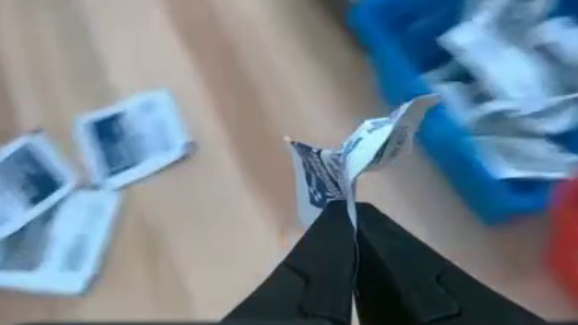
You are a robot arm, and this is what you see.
<question>Tapping the small white packet @ (x=131, y=136) on its left edge sends it which way, away from the centre or toward the centre of the image?
Options: away from the centre | toward the centre</question>
<answer>toward the centre</answer>
<question>Of the two sideways gaps around the small white packet @ (x=131, y=136), is the gap to the left border the smaller one?
Options: yes | no</question>
<answer>yes</answer>
